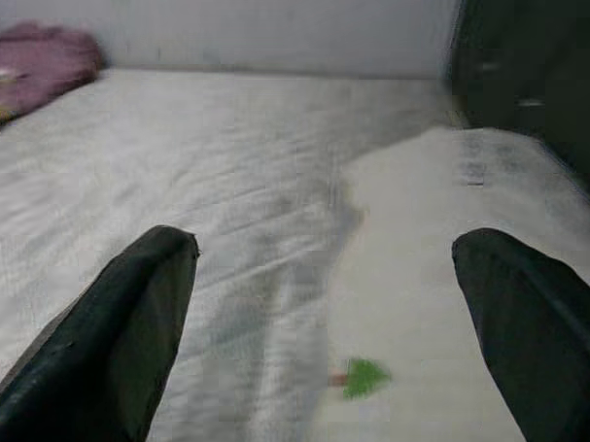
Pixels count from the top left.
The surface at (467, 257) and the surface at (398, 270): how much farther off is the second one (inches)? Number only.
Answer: 10.9
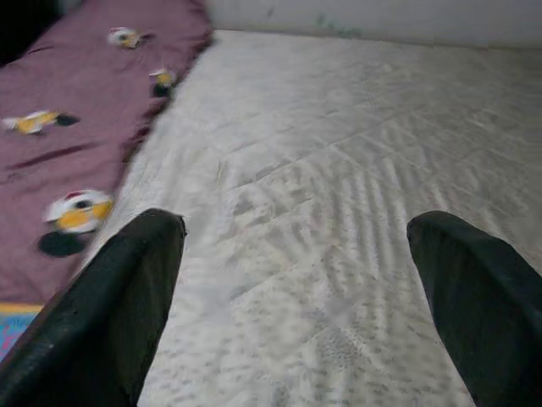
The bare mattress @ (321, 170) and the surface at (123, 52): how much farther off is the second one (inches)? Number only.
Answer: 12.6
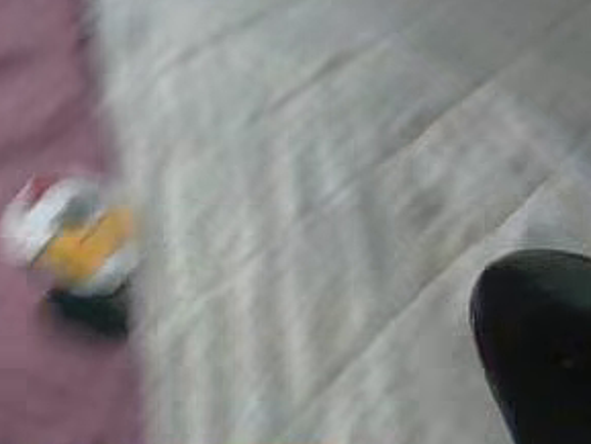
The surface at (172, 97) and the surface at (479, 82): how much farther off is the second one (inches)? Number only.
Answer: 4.6
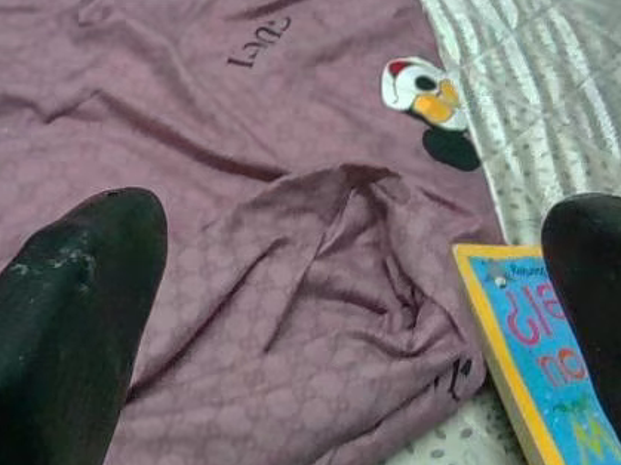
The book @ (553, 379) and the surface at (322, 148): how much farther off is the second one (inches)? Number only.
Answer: 3.7
